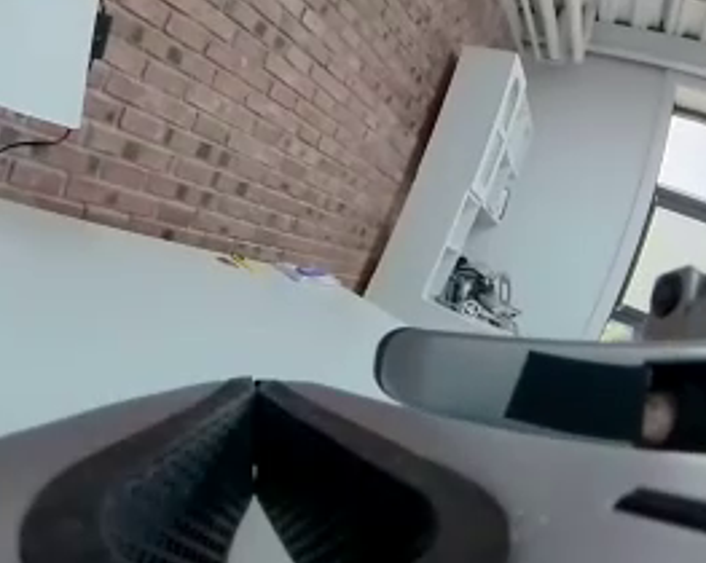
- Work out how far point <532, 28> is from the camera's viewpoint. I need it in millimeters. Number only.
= 2340
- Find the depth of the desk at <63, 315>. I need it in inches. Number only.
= 15.3
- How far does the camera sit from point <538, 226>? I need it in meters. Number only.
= 2.748
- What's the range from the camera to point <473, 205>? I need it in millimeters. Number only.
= 1913
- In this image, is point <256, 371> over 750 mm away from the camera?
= Nope
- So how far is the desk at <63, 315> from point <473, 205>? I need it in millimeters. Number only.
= 1810
